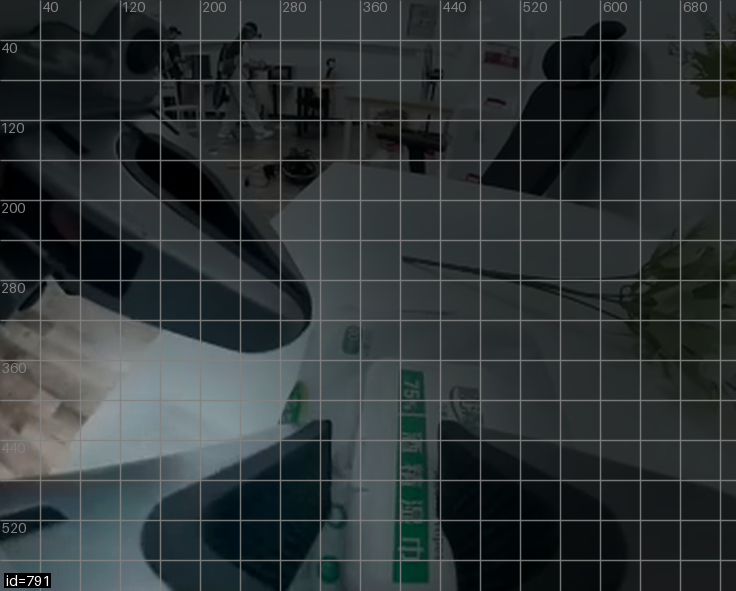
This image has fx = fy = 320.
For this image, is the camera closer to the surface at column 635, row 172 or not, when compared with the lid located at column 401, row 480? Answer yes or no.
No.

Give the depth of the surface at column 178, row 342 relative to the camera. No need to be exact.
About 198 millimeters.

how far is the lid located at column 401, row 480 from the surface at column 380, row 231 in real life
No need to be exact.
About 287 millimeters.

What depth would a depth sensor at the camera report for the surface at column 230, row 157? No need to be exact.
About 3406 millimeters.

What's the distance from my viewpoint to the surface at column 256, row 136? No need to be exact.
About 4182 millimeters.

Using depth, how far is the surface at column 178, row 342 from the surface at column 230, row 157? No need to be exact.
About 3894 millimeters.

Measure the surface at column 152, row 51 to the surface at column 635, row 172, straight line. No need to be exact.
About 787 millimeters.

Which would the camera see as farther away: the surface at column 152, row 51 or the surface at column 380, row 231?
The surface at column 380, row 231.

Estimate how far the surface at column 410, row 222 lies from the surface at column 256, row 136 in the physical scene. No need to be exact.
About 4696 millimeters.

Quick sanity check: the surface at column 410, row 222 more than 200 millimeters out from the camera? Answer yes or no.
Yes.

